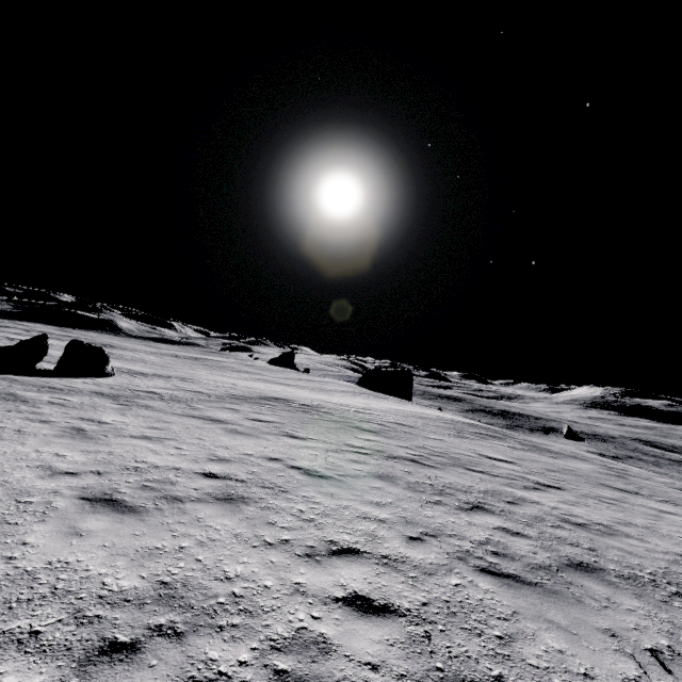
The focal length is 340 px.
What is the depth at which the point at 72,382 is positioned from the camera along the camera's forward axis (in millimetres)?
17078

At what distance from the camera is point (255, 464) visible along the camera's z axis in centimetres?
786

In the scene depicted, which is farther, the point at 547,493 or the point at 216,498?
the point at 547,493

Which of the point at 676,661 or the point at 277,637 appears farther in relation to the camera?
the point at 676,661

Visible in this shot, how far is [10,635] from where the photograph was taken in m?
2.65

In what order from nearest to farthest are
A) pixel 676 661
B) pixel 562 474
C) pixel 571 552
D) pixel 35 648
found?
1. pixel 35 648
2. pixel 676 661
3. pixel 571 552
4. pixel 562 474

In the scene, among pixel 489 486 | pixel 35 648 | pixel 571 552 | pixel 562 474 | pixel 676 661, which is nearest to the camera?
pixel 35 648

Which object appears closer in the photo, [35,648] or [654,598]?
[35,648]

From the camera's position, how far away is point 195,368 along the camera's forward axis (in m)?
48.4

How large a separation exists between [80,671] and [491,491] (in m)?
8.79

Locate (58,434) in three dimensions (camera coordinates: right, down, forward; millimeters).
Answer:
(-6414, 2114, 7730)

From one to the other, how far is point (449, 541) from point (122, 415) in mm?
10206

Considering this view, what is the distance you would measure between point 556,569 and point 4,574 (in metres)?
6.97

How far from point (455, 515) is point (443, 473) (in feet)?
10.0

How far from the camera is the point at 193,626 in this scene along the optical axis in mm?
3029

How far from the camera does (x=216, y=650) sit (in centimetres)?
282

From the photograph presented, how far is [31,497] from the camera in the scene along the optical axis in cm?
475

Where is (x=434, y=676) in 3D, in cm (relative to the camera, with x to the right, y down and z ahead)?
(80, 288, 293)

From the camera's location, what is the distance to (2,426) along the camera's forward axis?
25.0 ft

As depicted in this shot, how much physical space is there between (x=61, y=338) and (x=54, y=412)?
71.5m

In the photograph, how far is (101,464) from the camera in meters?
6.36

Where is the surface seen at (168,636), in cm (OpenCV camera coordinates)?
(-145, 250, 288)

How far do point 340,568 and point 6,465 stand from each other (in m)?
5.73
